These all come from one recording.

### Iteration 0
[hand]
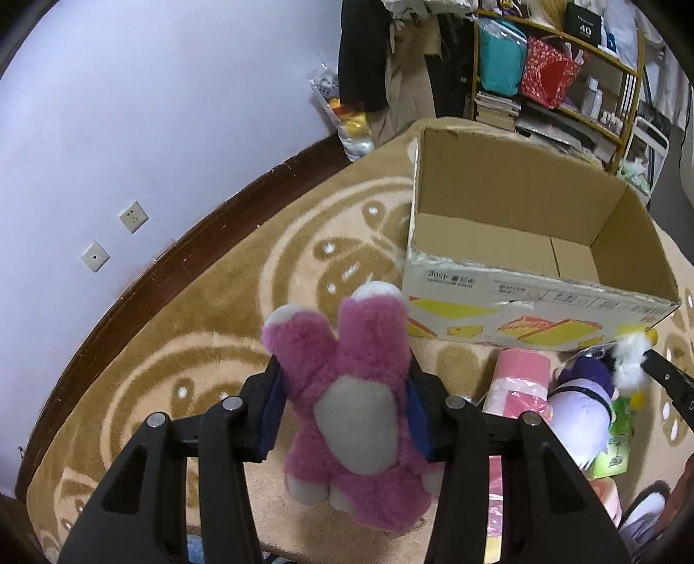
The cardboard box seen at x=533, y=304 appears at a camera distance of 0.128 meters.
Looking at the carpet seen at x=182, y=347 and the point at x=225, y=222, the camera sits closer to the carpet seen at x=182, y=347.

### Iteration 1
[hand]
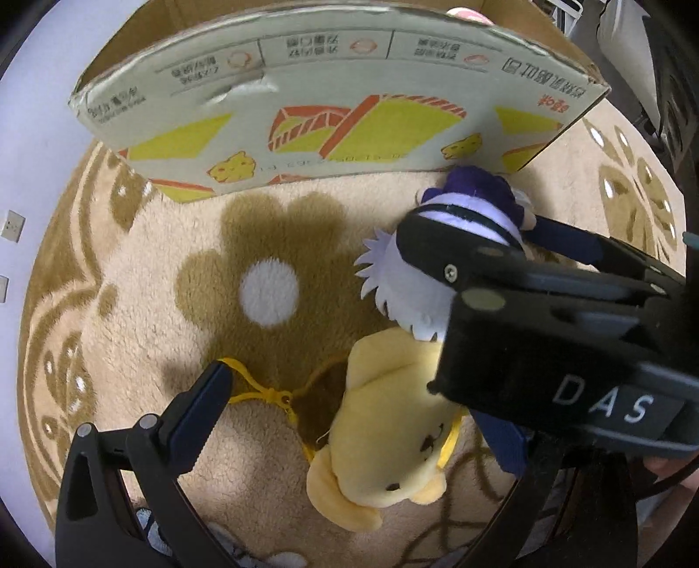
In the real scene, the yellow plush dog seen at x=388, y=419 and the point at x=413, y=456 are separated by 0.021 meters, point to point.
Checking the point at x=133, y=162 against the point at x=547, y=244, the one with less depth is the point at x=133, y=162.
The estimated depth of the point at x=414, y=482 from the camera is 0.091 meters.
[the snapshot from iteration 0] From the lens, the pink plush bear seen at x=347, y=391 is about 0.093 meters away.
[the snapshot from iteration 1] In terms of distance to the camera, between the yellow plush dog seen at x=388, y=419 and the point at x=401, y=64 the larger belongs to the yellow plush dog seen at x=388, y=419.
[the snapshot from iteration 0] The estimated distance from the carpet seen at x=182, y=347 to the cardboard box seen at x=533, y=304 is 0.302 meters.
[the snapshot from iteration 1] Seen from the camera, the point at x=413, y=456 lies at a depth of 0.090 meters.
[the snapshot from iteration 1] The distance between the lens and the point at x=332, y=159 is 0.132 meters.
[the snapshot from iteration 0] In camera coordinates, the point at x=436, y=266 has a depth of 0.124 meters.
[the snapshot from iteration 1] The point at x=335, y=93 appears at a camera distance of 0.083 meters.
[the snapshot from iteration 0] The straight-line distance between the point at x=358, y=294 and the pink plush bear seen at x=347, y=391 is 0.037 meters.
